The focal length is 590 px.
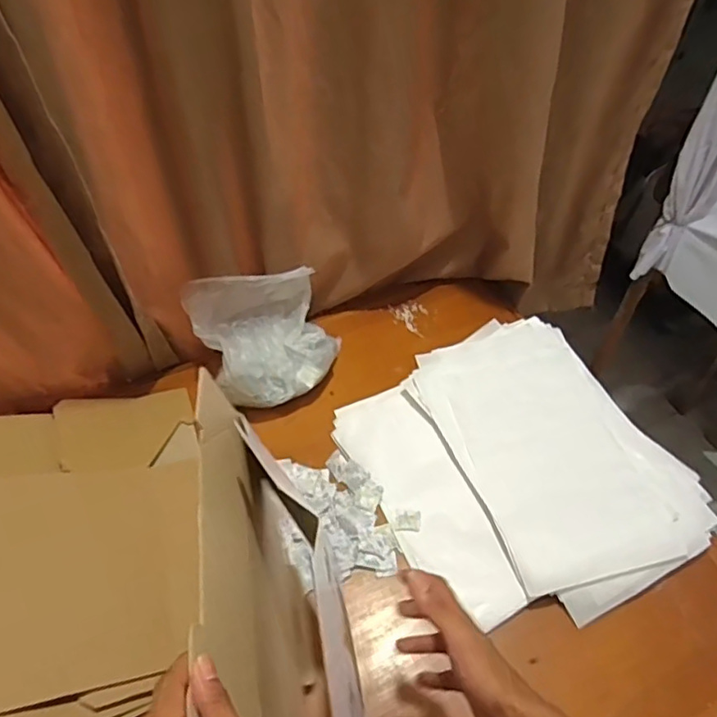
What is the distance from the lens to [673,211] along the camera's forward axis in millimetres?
1037

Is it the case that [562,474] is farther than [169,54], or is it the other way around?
[562,474]

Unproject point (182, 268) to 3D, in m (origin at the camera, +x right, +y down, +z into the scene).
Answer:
(-0.258, -0.132, 0.879)

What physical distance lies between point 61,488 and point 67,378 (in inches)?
8.40

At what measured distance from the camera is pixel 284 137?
2.484 ft

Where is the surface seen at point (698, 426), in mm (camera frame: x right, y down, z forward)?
(1027, 206, 1773)

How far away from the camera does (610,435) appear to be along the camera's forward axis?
2.807 ft

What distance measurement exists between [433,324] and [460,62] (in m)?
0.419

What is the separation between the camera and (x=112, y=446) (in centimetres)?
84.7

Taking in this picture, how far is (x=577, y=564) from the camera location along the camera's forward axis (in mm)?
736

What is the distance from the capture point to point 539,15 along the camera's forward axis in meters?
0.661

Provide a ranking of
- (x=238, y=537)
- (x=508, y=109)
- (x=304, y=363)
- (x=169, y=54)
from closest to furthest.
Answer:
(x=238, y=537) → (x=169, y=54) → (x=508, y=109) → (x=304, y=363)

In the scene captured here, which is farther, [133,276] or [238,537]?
[133,276]

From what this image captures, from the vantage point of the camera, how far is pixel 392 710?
2.185 ft

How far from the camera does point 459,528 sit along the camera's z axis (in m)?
0.790

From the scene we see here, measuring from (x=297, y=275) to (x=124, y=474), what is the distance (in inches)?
14.86

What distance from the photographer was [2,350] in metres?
0.797

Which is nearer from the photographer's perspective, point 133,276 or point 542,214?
point 133,276

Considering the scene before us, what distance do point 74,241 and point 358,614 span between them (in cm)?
56.0

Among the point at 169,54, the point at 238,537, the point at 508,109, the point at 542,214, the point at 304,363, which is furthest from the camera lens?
the point at 542,214

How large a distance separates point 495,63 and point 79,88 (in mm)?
474

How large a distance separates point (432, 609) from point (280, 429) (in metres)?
0.486

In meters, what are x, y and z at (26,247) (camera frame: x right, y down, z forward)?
(-0.388, -0.129, 0.706)
